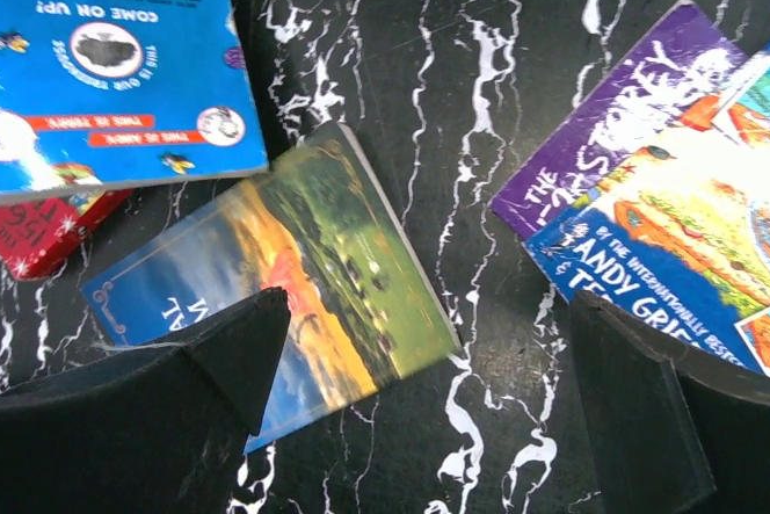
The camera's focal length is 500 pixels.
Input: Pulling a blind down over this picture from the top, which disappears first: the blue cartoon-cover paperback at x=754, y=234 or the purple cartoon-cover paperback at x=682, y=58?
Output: The purple cartoon-cover paperback.
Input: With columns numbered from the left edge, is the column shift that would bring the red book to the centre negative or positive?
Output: Positive.
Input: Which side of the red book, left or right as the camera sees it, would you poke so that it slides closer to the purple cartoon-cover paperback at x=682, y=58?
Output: Left.
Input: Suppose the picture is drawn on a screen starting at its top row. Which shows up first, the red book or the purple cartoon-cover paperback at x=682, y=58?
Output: The purple cartoon-cover paperback.
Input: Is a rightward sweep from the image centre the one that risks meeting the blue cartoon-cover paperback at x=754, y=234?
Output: Yes.
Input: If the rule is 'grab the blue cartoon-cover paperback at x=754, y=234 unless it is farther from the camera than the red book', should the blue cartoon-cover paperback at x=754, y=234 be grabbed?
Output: Yes.
